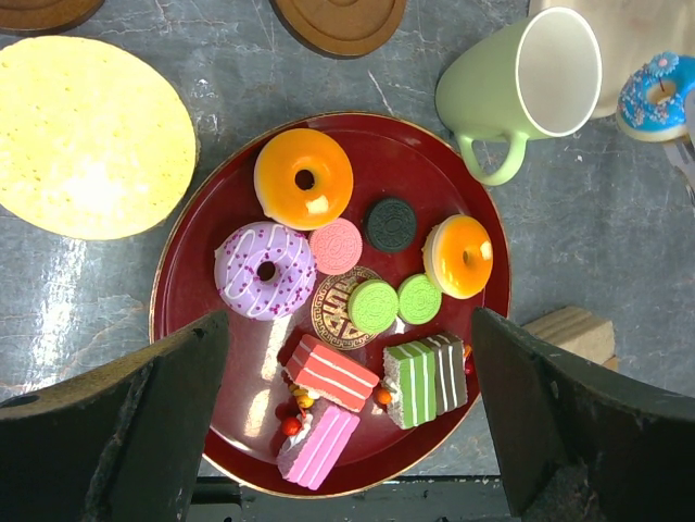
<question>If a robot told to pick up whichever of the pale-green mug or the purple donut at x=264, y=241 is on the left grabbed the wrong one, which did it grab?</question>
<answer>the pale-green mug</answer>
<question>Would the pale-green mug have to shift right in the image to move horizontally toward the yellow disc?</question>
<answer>no</answer>
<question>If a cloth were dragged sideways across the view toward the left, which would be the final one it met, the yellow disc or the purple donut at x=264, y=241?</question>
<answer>the yellow disc</answer>
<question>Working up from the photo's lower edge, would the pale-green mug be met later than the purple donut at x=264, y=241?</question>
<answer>yes</answer>
